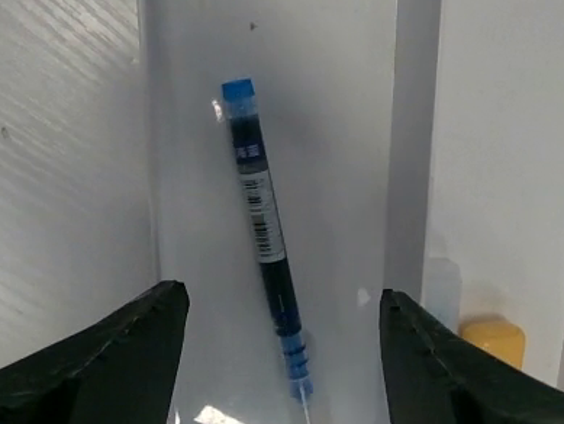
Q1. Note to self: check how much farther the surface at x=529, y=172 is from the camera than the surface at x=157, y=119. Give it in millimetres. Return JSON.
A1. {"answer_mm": 29}

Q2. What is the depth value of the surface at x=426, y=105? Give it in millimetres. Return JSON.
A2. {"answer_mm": 187}

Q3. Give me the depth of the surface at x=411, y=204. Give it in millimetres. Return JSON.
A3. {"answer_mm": 195}

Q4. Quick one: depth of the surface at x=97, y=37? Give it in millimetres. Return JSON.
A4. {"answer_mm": 172}

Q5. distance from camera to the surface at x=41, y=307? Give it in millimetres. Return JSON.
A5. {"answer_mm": 185}

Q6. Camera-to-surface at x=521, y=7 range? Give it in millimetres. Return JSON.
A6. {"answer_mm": 192}

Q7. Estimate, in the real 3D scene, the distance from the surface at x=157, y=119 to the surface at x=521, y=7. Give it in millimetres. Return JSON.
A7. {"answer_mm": 127}

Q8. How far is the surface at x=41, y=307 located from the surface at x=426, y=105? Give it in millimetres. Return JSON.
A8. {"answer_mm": 142}

